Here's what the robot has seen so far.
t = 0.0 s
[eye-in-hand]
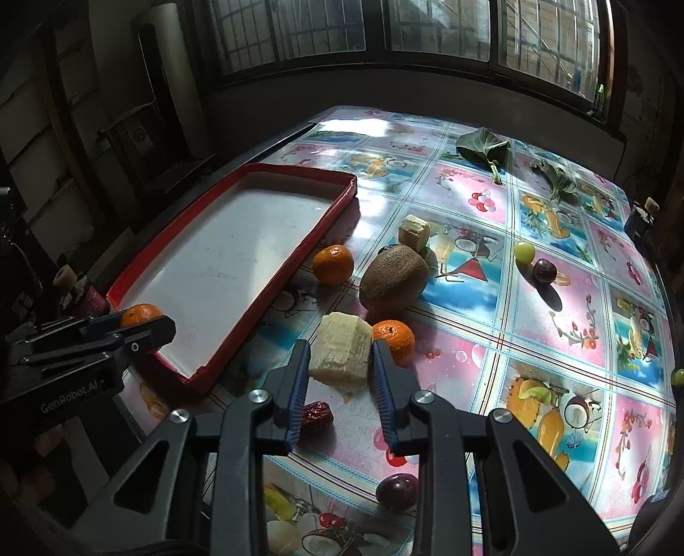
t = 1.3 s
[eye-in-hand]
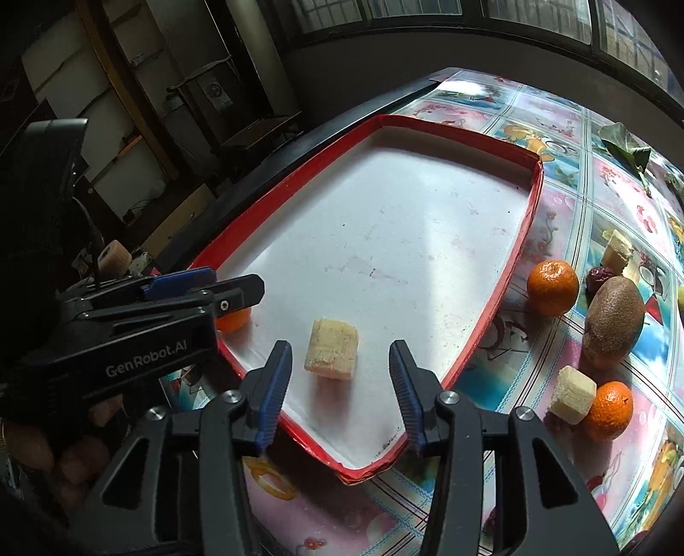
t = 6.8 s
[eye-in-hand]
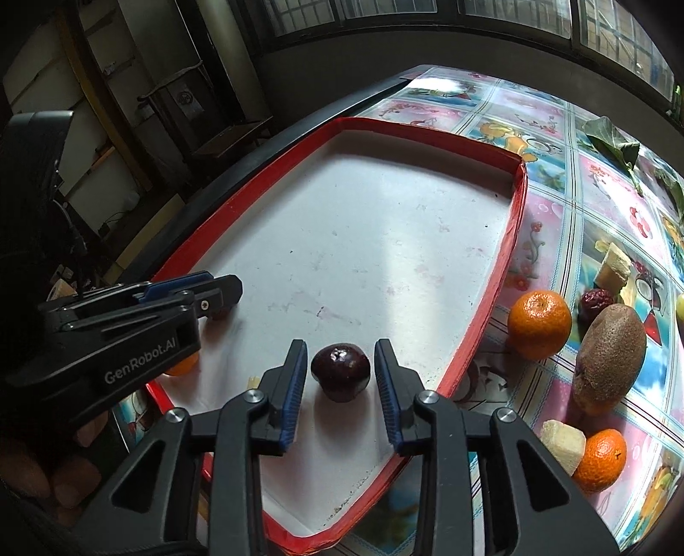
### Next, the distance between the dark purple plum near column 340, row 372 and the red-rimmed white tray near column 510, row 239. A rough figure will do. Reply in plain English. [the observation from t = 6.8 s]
The direct distance between the dark purple plum near column 340, row 372 and the red-rimmed white tray near column 510, row 239 works out to 113 mm.

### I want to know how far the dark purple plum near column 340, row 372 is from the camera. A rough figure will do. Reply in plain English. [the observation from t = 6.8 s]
The depth at the dark purple plum near column 340, row 372 is 104 mm.

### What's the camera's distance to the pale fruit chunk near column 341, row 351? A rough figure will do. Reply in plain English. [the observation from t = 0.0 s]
The pale fruit chunk near column 341, row 351 has a depth from the camera of 108 mm.

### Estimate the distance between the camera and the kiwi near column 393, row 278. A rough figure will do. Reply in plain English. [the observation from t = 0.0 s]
The camera is separated from the kiwi near column 393, row 278 by 190 mm.

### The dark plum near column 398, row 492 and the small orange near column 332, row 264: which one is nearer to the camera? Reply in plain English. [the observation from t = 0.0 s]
Out of the dark plum near column 398, row 492 and the small orange near column 332, row 264, closest to the camera is the dark plum.

